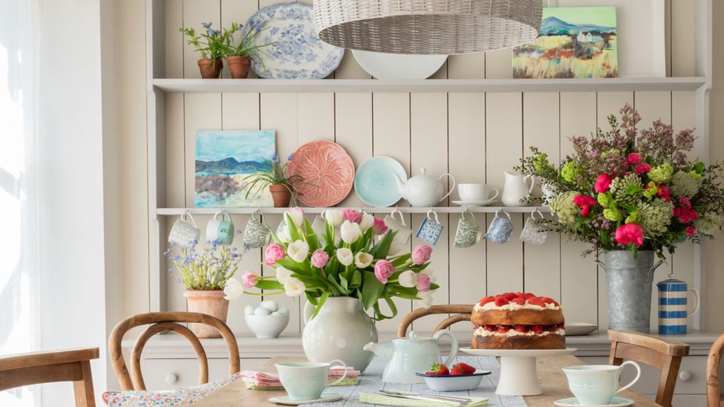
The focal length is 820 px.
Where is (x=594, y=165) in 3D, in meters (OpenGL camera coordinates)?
(0.82, 0.13, -2.88)

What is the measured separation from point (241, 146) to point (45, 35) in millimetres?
829

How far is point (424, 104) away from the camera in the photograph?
3.33m

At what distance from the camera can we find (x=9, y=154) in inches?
106

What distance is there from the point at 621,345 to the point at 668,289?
0.96m

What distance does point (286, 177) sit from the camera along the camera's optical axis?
10.8 ft

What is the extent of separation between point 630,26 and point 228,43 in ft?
5.25

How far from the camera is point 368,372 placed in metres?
2.03

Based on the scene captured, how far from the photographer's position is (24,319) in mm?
2768

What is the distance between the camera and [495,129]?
332 cm

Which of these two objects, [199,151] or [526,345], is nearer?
[526,345]

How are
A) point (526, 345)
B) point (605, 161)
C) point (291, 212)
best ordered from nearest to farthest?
point (526, 345) → point (291, 212) → point (605, 161)

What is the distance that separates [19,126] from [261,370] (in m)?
1.31

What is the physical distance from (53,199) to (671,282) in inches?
91.4

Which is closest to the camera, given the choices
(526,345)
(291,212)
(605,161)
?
(526,345)

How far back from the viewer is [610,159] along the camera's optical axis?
9.32 ft

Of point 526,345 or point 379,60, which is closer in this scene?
point 526,345

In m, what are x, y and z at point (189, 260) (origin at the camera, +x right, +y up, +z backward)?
(-0.68, -0.22, -3.25)

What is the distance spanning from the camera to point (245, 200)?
3286mm

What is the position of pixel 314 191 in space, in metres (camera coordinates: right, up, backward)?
(-0.19, 0.05, -3.29)

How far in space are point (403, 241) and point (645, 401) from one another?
0.73 m

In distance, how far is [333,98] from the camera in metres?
3.33

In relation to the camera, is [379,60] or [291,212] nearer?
[291,212]
